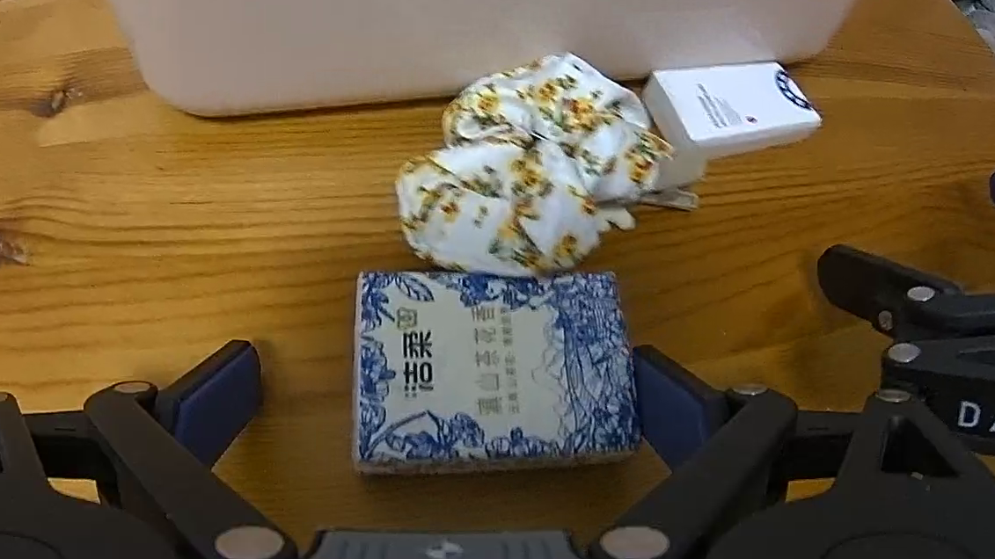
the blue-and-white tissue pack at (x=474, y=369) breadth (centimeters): 6
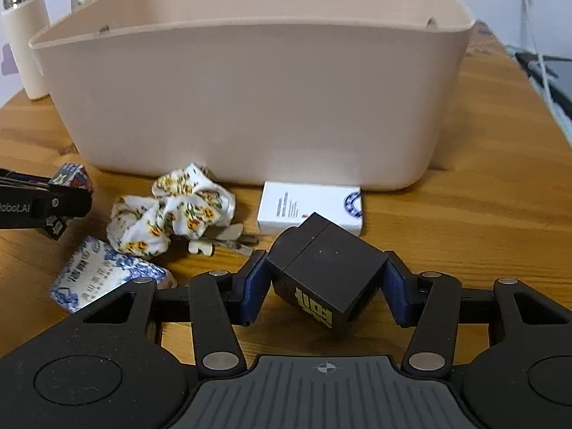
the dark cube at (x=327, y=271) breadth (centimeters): 4
